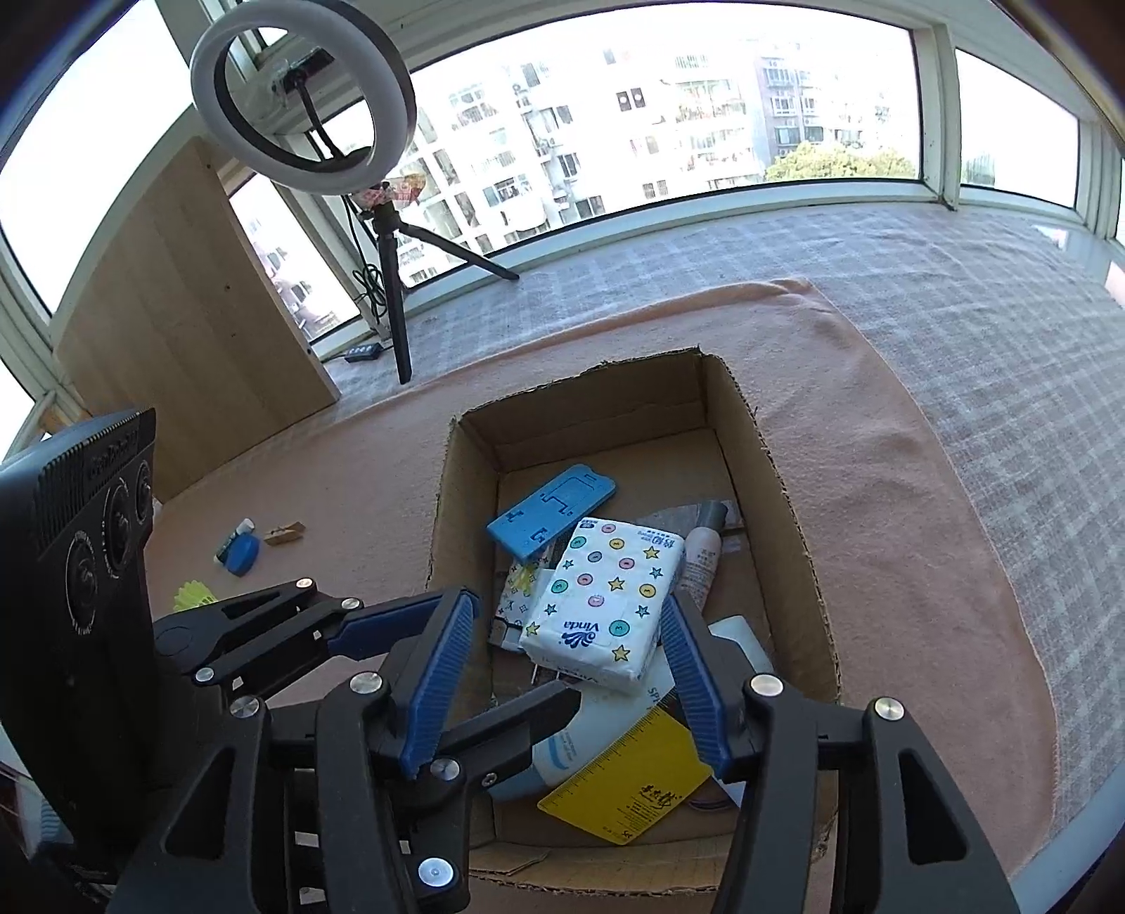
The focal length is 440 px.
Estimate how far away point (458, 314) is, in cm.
49.7
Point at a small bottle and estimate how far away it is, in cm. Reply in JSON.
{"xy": [699, 555], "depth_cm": 21.3}
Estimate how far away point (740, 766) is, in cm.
6.1
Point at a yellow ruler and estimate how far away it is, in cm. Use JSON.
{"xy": [626, 783], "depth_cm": 15.9}
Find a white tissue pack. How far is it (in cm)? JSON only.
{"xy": [607, 601], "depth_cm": 18.1}
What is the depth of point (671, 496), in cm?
25.7
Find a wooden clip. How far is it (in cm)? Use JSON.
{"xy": [284, 534], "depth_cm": 35.9}
